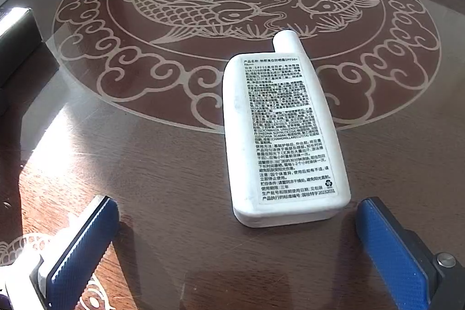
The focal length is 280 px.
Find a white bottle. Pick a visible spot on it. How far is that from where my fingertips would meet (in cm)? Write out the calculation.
Where the fingertips would meet: at (237, 195), depth: about 12.9 cm
White bottle: at (287, 174), depth: about 10.6 cm
Ahead = object depth - fingertip depth = 10.6 - 12.9 = -2.3 cm
Right of the fingertips: about 1.9 cm
Down from the fingertips: about -1.5 cm
Total distance = sqrt(ahead^2 + right^2 + down^2) = sqrt((-2.3)^2 + 1.9^2 + (-1.5)^2) = 3.3 cm
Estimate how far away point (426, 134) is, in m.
0.135
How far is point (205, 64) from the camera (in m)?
0.166
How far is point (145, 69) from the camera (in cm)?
16.3
